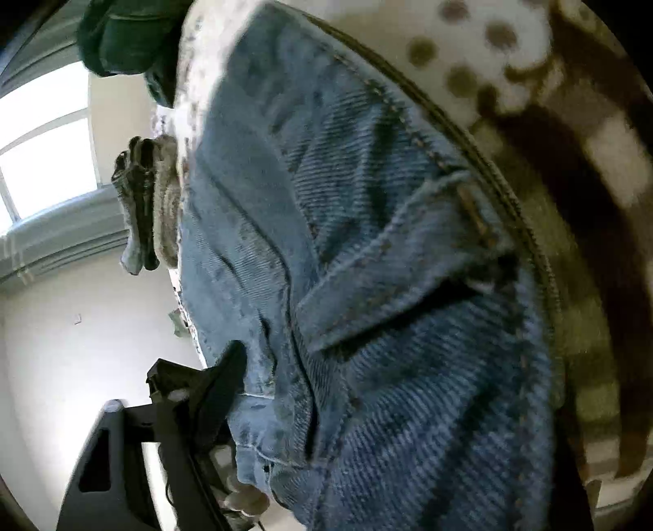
Does the surface at x=116, y=226 or the surface at x=151, y=292 sit farther from the camera? Format: JSON

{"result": "surface at x=151, y=292"}

Does the surface at x=127, y=369 or the surface at x=130, y=302 sit farther from the camera? Format: JSON

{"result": "surface at x=130, y=302"}

How far into the scene is the surface at x=159, y=329, counting from the camera? (Unit: centimetres) Format: JSON

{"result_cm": 183}

How far does the camera sit from the surface at x=125, y=307? (Unit: centimetres) Format: JSON

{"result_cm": 174}

Need depth of the surface at x=157, y=290 from the camera. (Unit: centimetres) Format: JSON

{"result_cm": 200}

what is distance between the surface at x=127, y=369 and the surface at x=116, y=226
(Unit: centimetres) Format: JSON

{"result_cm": 116}

Determine the distance from the surface at x=130, y=302 to the surface at x=159, y=329. (Unit: centimetres) Format: JSON

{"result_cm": 41}

Between the surface at x=157, y=290 and the surface at x=125, y=307, what's the distance? (Unit: centimetres) Format: JSON

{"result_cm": 38}

